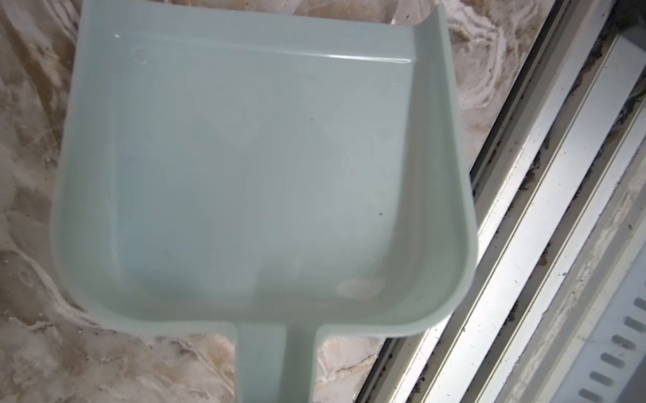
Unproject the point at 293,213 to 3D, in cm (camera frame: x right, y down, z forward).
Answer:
(-1.1, 0.5, 12.0)

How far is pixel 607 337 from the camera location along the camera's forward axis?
0.700 ft

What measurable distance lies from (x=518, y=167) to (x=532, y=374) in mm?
109

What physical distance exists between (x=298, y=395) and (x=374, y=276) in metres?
0.050

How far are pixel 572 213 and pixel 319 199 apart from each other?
15.3cm

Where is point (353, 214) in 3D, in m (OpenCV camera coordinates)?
(0.010, 0.005, 0.126)

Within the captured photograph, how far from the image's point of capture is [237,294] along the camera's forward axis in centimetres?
10.9

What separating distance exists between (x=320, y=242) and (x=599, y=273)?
17.2 cm

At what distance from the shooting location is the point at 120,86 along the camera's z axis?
0.113 metres

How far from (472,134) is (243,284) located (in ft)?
0.438

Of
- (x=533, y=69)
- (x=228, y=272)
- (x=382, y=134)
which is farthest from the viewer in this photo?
(x=533, y=69)

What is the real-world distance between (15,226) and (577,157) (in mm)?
275

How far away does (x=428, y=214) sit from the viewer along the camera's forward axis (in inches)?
4.99

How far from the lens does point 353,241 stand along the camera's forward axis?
124 millimetres

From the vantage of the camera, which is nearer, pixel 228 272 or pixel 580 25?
pixel 228 272

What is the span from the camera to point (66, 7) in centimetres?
13.5

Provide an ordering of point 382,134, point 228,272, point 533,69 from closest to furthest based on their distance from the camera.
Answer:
point 228,272 < point 382,134 < point 533,69

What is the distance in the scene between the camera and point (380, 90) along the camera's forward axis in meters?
0.139

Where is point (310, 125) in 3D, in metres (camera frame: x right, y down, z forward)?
(-0.006, -0.025, 0.129)

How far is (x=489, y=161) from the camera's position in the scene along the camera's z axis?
0.190 metres

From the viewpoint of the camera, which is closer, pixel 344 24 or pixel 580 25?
pixel 344 24

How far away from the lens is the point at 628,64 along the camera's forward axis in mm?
199

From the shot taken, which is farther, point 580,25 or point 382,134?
point 580,25
